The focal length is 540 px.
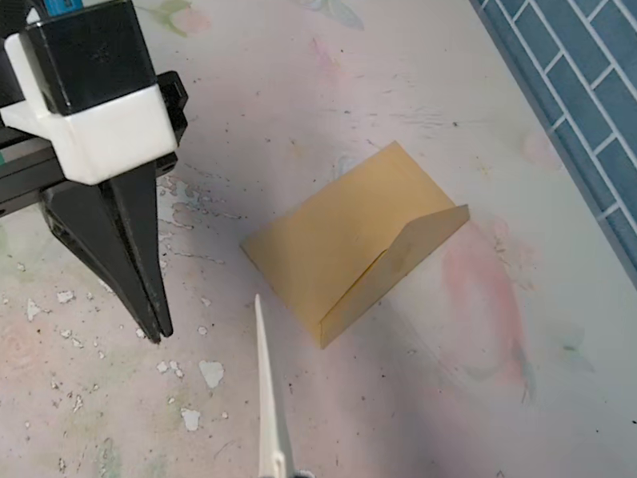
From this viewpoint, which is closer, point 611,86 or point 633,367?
point 633,367

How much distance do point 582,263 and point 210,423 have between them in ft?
1.379

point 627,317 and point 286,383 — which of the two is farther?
point 627,317

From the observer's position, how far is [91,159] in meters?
0.155

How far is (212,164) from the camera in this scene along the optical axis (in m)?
0.512

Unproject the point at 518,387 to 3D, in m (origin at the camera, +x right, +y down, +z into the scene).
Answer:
(0.173, 0.121, 0.506)

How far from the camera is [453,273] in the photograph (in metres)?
0.543

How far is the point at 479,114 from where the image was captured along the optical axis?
0.665 meters

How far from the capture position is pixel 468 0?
2.571ft

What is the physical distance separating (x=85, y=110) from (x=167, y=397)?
296 mm

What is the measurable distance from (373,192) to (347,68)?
165mm

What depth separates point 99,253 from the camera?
224 mm

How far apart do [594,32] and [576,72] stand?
1.90 inches

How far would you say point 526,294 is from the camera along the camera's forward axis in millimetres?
558

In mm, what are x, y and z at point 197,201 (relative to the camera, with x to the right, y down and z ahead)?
(-113, -33, 488)

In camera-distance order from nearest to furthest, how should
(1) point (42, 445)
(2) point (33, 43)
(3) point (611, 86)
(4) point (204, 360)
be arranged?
(2) point (33, 43) → (1) point (42, 445) → (4) point (204, 360) → (3) point (611, 86)

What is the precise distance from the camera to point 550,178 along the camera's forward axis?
2.128 ft

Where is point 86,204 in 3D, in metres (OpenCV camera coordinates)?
(-0.098, -0.014, 0.218)

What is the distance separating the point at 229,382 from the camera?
0.424 metres

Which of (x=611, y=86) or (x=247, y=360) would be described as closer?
(x=247, y=360)

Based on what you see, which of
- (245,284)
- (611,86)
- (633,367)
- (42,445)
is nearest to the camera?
(42,445)

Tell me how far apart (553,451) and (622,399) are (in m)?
0.099

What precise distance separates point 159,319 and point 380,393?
10.34 inches
